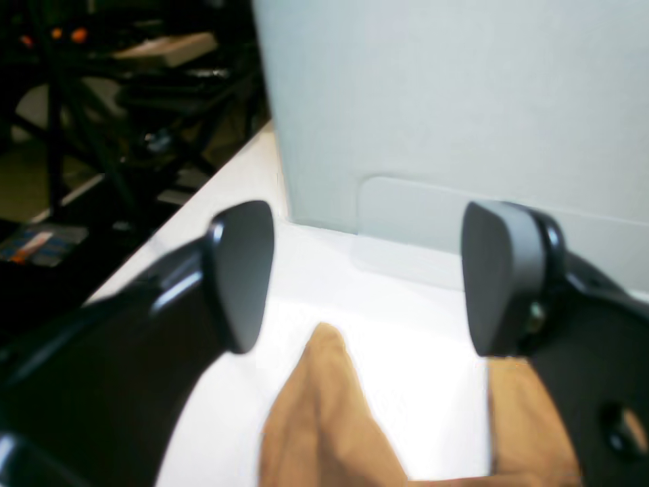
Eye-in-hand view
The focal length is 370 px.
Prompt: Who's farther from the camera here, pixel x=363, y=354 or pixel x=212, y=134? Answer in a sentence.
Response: Pixel x=212, y=134 lies farther out.

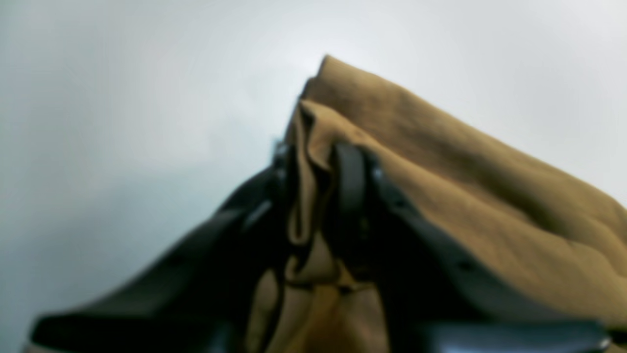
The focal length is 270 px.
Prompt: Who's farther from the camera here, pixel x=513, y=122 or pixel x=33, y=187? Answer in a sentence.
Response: Pixel x=513, y=122 lies farther out.

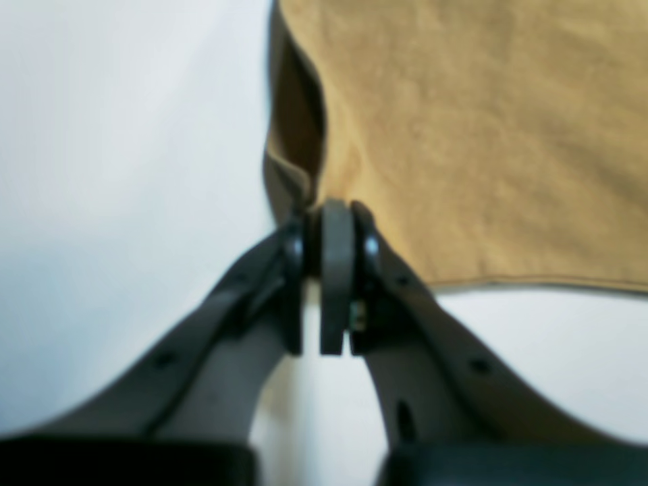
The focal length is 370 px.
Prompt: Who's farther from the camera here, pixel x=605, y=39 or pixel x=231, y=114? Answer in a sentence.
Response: Pixel x=605, y=39 lies farther out.

